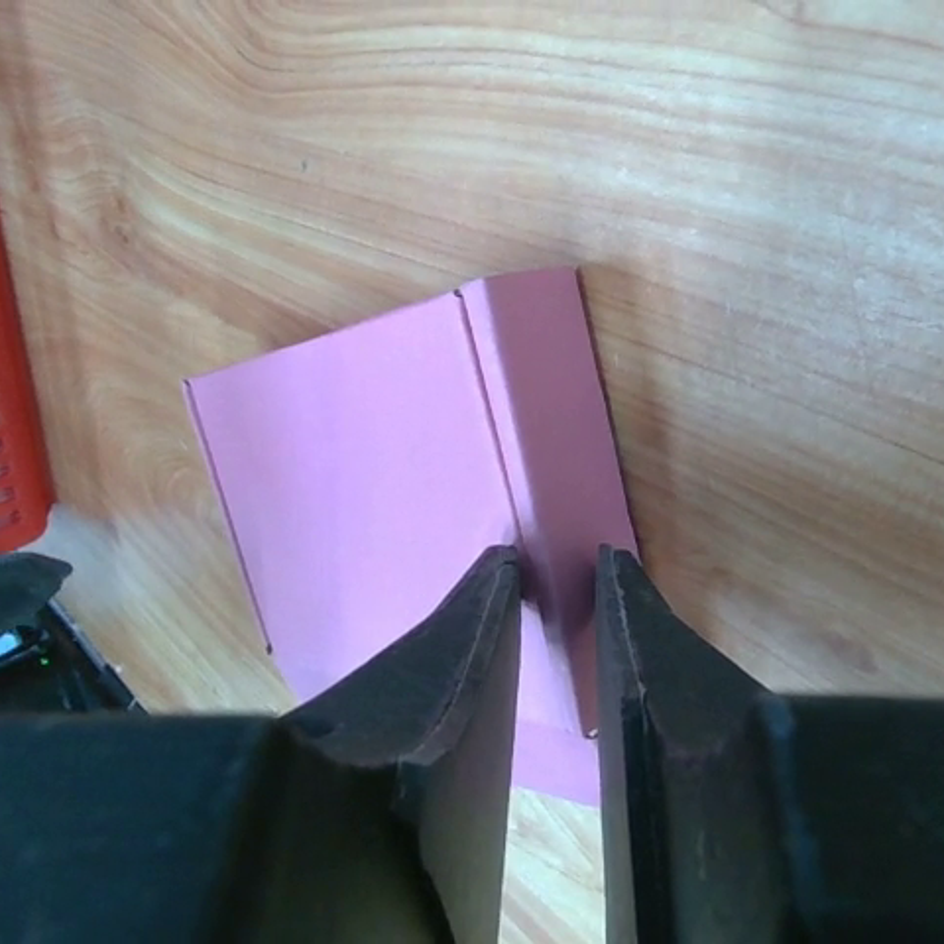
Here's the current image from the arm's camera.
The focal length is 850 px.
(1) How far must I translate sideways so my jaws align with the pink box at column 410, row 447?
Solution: 2.2 centimetres left
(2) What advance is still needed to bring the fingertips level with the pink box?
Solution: Approx. 2.3 centimetres
